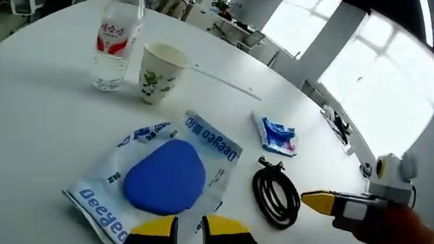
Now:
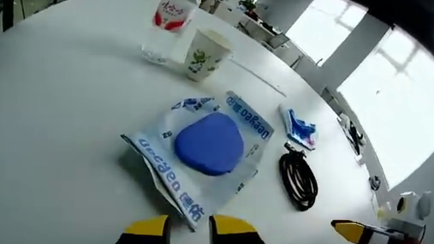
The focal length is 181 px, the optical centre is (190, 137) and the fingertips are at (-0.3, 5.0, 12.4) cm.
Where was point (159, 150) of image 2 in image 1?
[105, 198]
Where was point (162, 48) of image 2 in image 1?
[110, 74]
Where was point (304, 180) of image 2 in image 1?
[283, 194]
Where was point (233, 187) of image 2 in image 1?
[192, 225]
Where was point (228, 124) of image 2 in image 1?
[186, 152]
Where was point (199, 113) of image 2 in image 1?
[152, 144]
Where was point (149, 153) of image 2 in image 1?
[91, 206]
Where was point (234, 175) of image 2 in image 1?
[194, 210]
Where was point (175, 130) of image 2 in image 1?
[123, 170]
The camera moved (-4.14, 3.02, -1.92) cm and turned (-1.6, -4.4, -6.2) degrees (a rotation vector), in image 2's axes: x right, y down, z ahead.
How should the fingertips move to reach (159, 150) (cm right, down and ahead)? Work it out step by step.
In image 1: (105, 198)
Lens distortion: too large to triangulate
Estimated depth ≈ 17.1 cm
Right of the camera = (x - centre x) · depth / focal length = (159 - 190) · 17.1 / 181 = -2.9 cm
Down from the camera = (y - centre y) · depth / focal length = (150 - 137) · 17.1 / 181 = 1.2 cm
Offset = (right, down, depth) - fingertips = (-2.9, 1.2, 17.1) - (-0.3, 5.0, 12.4) = (-2.6, -3.8, 4.7) cm
Between the fingers? no
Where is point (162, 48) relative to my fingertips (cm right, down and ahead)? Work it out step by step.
In image 1: (110, 74)
Lens distortion: too large to triangulate
Estimated depth ≈ 25.2 cm
Right of the camera ≈ -4.4 cm
Down from the camera ≈ -13.7 cm
Offset = (right, down, depth) - fingertips = (-4.4, -13.7, 25.2) - (-0.3, 5.0, 12.4) = (-4.1, -18.7, 12.8) cm
Between the fingers? no
